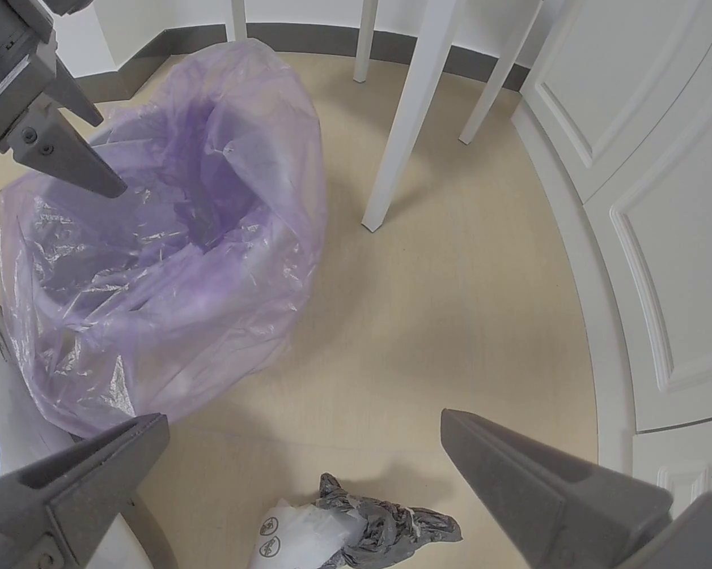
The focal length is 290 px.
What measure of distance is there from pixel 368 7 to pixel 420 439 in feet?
2.634

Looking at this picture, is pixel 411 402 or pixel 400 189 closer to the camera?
pixel 411 402

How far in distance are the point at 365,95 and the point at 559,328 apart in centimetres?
66.6

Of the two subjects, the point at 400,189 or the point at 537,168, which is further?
the point at 537,168

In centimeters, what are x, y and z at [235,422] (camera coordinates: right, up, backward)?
(-14.2, -17.3, -32.2)

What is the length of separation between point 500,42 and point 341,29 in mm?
473

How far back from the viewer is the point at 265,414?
0.335m

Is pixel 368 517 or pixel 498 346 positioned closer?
pixel 368 517

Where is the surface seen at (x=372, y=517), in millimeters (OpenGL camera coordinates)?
(25, -223, -243)

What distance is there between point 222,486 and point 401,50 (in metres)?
1.074

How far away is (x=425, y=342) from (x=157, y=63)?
1.032 meters

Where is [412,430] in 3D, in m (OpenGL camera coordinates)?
(0.078, -0.188, -0.364)

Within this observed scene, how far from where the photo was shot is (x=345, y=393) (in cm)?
36.8

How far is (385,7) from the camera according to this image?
0.613 m

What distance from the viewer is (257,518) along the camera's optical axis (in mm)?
279

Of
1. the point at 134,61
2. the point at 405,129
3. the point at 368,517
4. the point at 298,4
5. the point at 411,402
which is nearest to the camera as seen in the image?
the point at 368,517

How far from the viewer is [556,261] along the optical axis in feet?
1.773

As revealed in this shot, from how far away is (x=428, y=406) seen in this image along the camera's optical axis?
381 millimetres

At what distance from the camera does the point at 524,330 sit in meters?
0.458

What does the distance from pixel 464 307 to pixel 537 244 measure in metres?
0.241

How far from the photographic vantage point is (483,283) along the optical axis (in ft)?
1.577

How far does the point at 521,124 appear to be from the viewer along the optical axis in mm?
700

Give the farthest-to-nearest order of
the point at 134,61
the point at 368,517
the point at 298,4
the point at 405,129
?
the point at 298,4, the point at 134,61, the point at 405,129, the point at 368,517
